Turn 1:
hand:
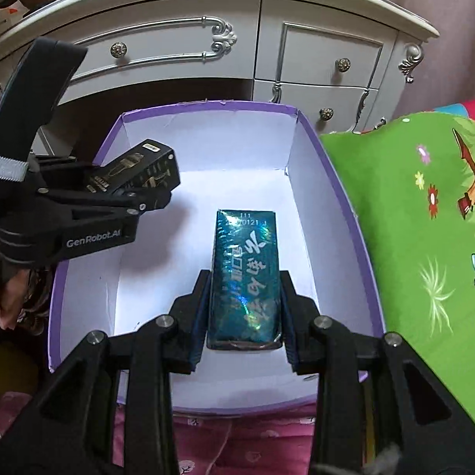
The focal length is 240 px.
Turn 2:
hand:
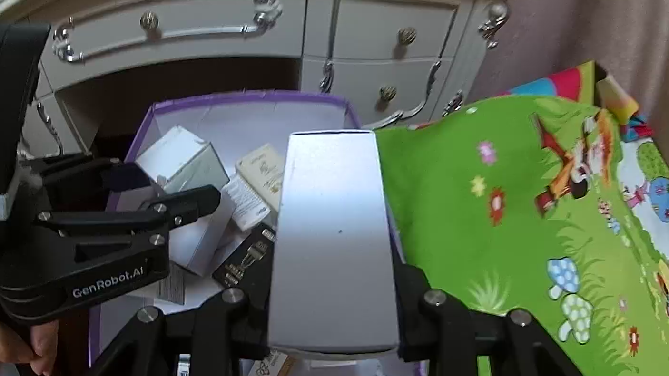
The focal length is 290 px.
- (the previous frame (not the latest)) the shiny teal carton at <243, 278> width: 1.2 inches
